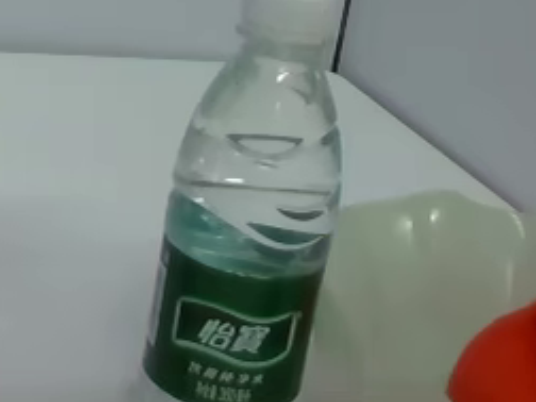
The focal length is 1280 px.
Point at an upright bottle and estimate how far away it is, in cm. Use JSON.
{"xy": [249, 245], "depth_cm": 43.5}
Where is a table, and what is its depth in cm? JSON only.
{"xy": [39, 181], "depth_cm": 68.7}
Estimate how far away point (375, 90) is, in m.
0.929
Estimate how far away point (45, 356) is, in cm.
52.3
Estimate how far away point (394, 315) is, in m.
0.568
